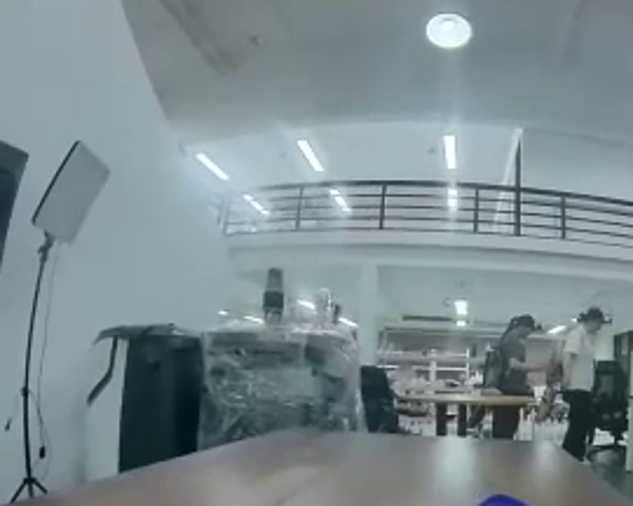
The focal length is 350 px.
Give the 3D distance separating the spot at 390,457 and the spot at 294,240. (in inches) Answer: Around 181.4in.
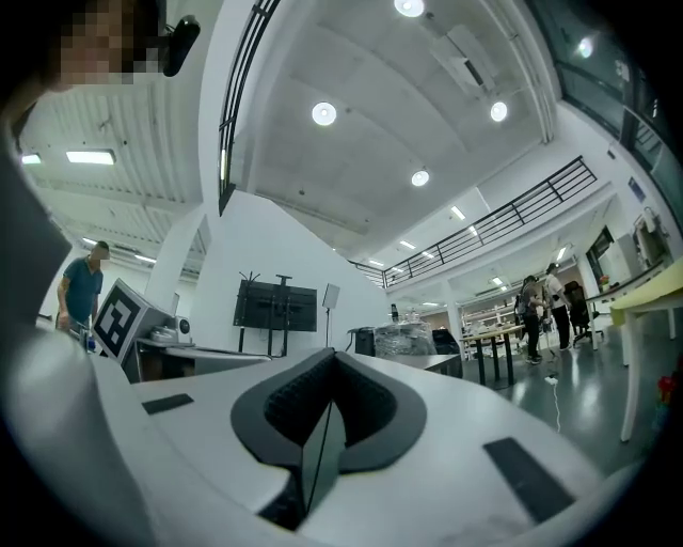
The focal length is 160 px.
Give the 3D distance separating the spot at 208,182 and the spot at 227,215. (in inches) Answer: Around 46.1in.
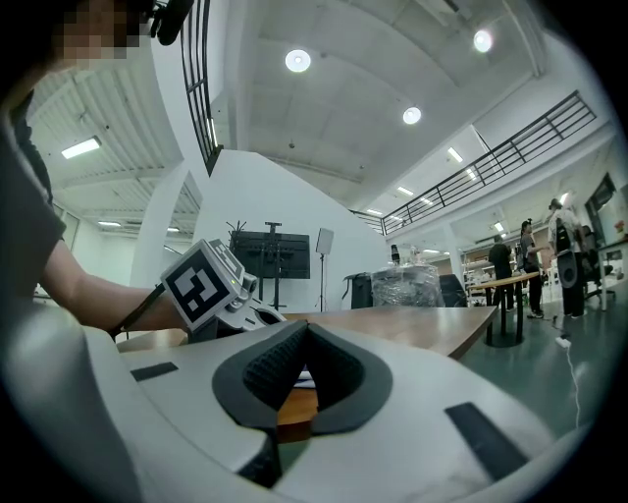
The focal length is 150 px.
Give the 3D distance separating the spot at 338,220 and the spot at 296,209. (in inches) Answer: Around 33.8in.
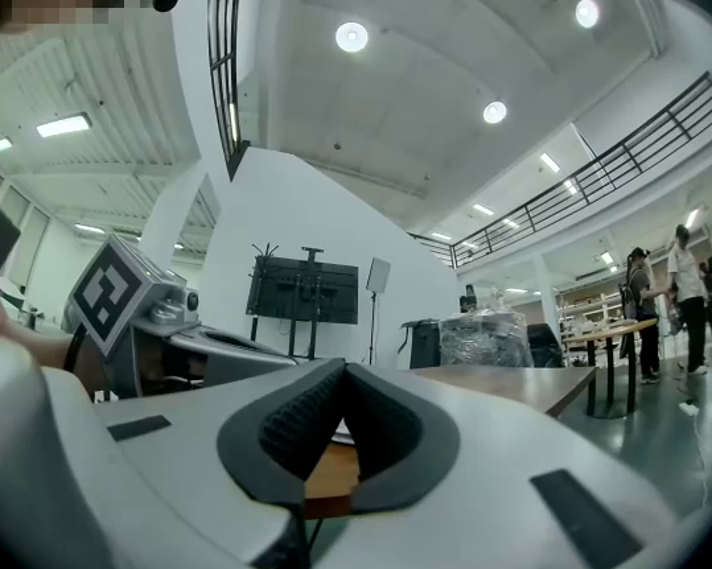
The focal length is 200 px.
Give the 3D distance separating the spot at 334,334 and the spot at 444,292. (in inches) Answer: Around 76.9in.
